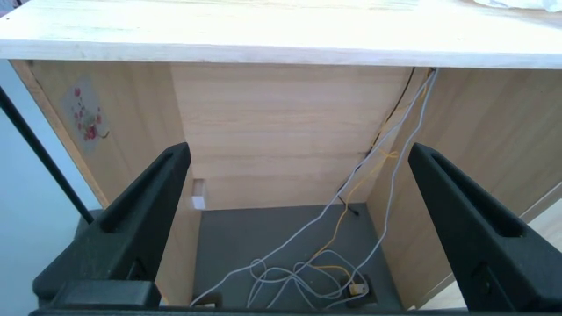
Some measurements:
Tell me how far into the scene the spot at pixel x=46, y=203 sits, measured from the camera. 110.9 cm.
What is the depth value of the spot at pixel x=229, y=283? 106.3 cm.
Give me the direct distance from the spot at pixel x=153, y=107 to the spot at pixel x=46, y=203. 83.7 cm.
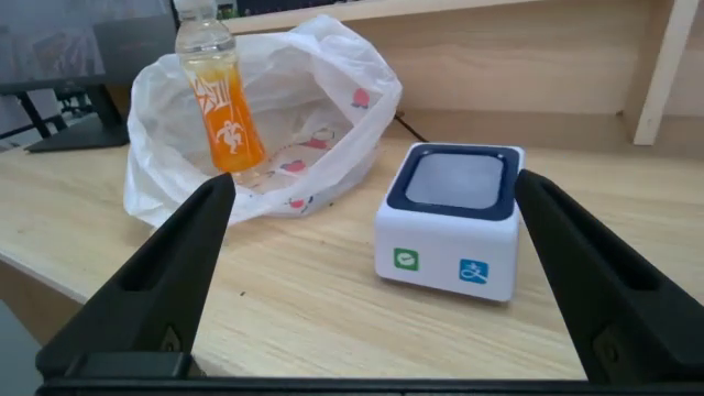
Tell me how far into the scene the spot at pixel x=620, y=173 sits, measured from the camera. 36.1 cm.
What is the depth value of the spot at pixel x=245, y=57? 48.0 cm.
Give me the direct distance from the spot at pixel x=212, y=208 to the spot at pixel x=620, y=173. 40.7 cm.
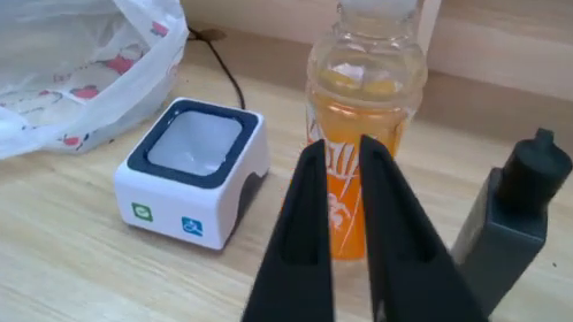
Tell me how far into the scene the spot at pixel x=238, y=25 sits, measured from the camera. 64.2 cm.
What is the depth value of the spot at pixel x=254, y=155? 34.3 cm.
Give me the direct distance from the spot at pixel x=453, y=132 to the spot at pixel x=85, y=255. 40.1 cm.
